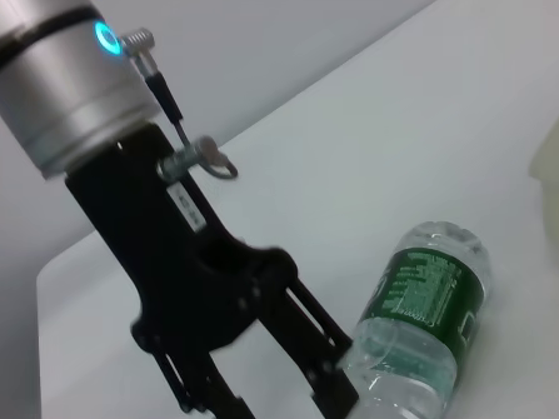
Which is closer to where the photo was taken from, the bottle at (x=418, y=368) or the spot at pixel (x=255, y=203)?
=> the bottle at (x=418, y=368)
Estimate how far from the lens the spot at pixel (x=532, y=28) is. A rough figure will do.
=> 708 mm
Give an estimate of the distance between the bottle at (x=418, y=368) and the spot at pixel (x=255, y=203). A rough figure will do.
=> 357 mm
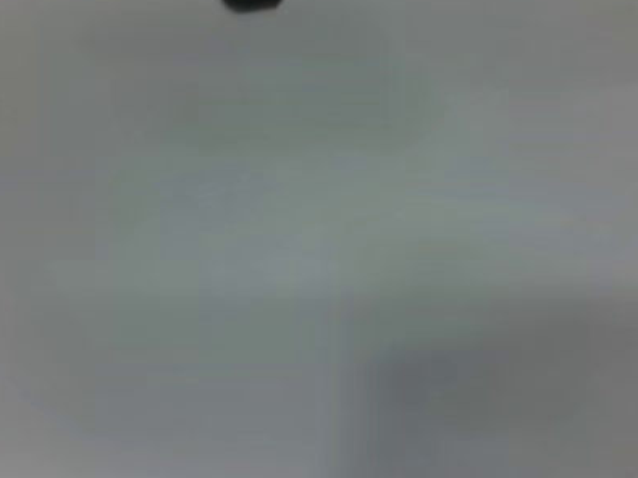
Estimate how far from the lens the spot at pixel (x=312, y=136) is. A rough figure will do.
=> 213 mm
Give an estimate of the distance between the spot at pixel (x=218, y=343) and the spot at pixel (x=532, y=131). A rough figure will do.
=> 80 mm
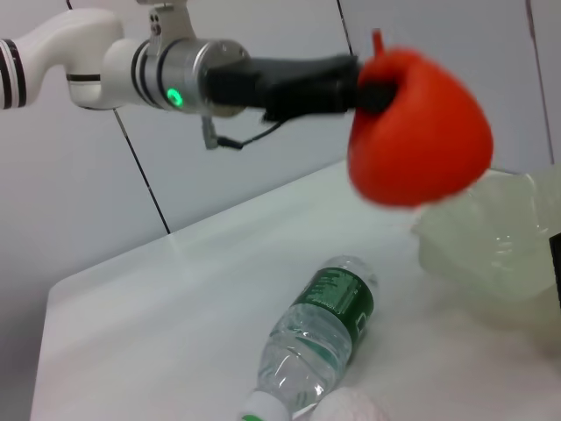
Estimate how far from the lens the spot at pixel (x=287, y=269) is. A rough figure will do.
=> 616 mm
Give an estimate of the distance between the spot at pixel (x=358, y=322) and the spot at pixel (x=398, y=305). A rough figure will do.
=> 76 mm
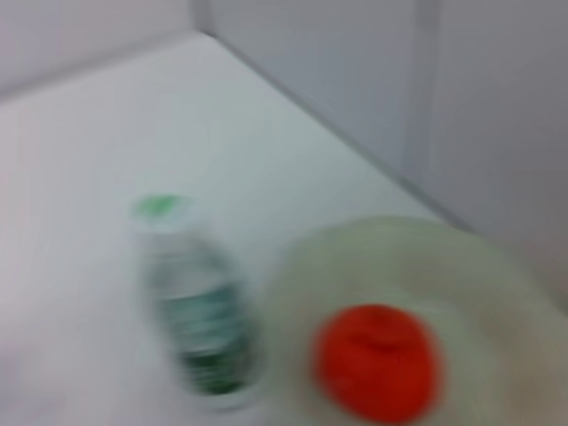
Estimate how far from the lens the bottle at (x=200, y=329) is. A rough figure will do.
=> 317 mm
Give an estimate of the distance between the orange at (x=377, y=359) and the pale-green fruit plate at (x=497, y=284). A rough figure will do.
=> 116 mm
